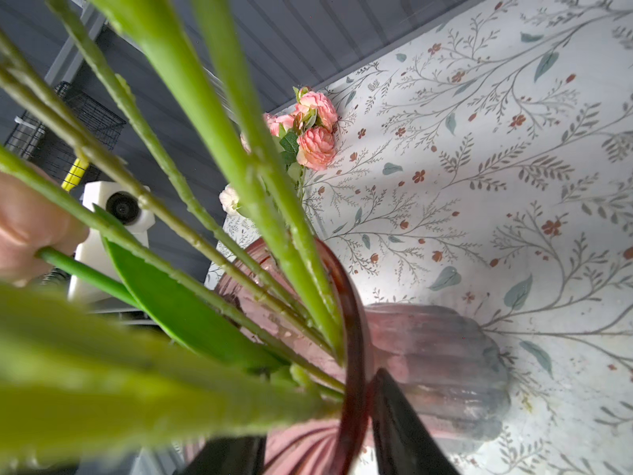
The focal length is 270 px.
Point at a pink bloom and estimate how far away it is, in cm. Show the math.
Position in the image: (315, 141)
Edge pixels: (299, 148), (335, 149)
Apparent size = √((335 - 299)² + (149 - 148)²) = 36 px
True size ≈ 6.0 cm
Depth = focal length · true size / apparent size = 270 · 6.0 / 36 = 45.0 cm
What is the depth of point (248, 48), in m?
0.576
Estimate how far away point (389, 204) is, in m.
0.348
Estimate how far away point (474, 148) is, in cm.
29.5
